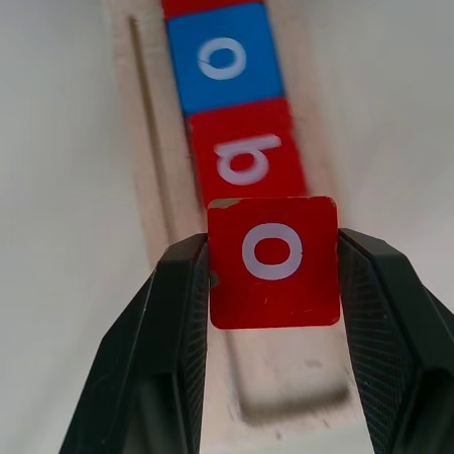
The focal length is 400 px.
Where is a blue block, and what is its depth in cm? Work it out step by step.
Position in the image: (210, 40)
Edge pixels: (173, 67), (273, 47)
Size in pixels = √((273 − 173)² + (67 − 47)²) = 102 px
Actual size ≈ 3.2 cm
Distance from the camera = focal length × actual size / size in pixels = 400 × 3.2 / 102 = 12.5 cm
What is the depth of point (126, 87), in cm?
13.0
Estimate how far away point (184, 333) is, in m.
0.06
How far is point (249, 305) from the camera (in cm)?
9.5
